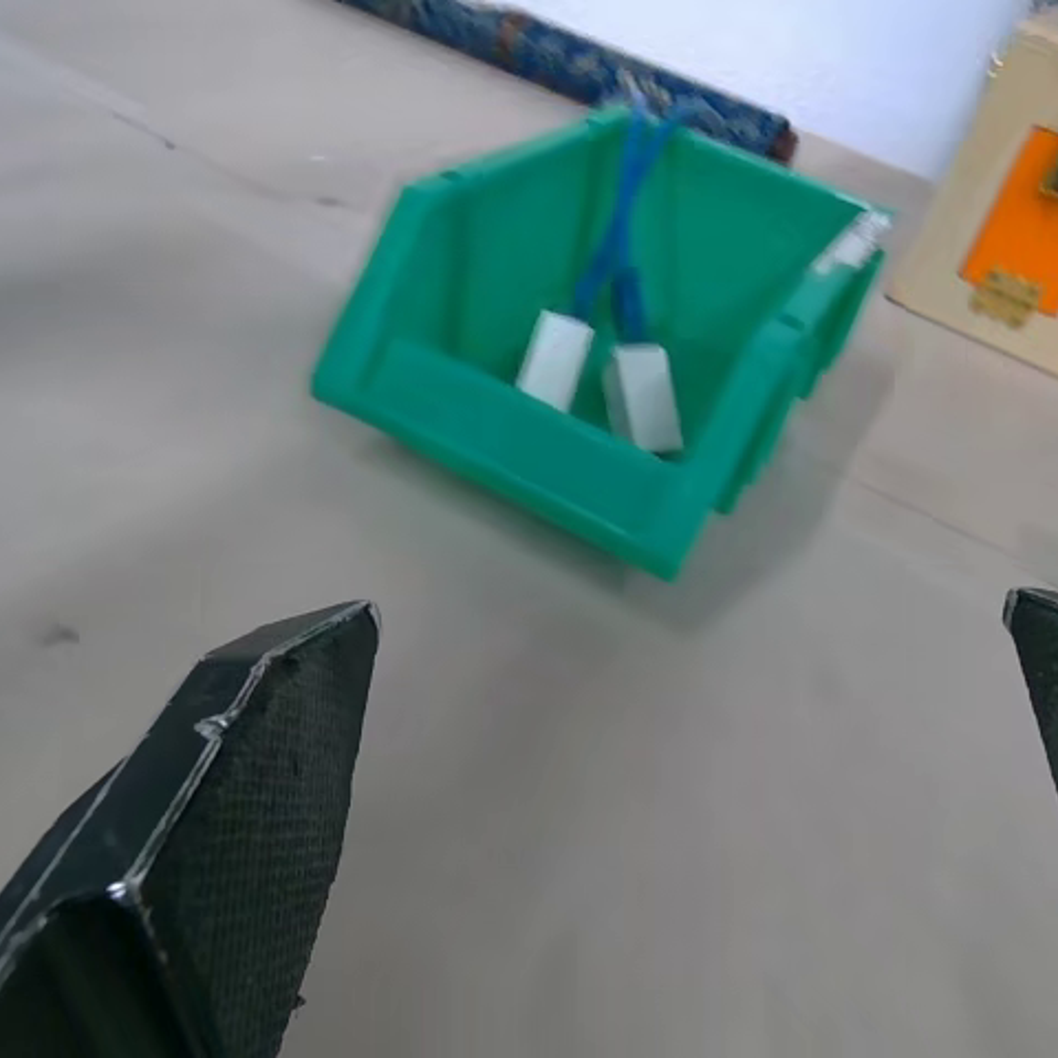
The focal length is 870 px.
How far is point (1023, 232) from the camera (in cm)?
39.5
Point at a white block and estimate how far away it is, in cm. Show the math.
Location: (556, 362)
Edges: (528, 351), (580, 369)
Apparent size = √((580 - 528)² + (369 - 351)²) = 55 px
Real size ≈ 1.7 cm
Depth = focal length × real size / apparent size = 870 × 1.7 / 55 = 26.9 cm
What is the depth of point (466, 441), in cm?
24.3
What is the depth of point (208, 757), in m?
0.064
